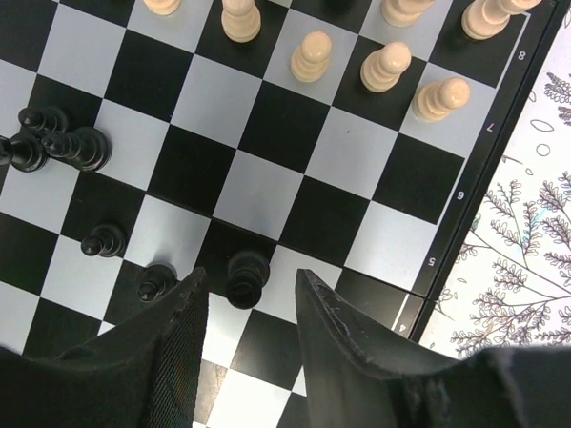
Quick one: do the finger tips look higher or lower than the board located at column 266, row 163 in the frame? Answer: Lower.
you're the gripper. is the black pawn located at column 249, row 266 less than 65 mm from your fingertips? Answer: Yes.
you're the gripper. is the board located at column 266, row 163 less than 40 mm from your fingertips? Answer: No.
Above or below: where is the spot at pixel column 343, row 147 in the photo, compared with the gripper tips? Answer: Above.
